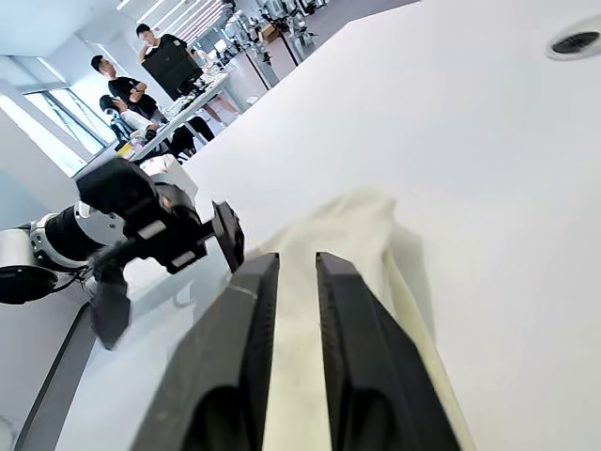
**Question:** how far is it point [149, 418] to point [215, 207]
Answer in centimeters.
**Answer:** 22.5

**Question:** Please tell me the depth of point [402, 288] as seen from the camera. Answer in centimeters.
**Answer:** 15.6

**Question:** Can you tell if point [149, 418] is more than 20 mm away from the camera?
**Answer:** Yes.

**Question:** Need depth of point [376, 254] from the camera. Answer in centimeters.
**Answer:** 17.7

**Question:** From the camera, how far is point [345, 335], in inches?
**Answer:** 2.4

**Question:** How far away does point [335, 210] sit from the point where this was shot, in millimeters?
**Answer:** 242

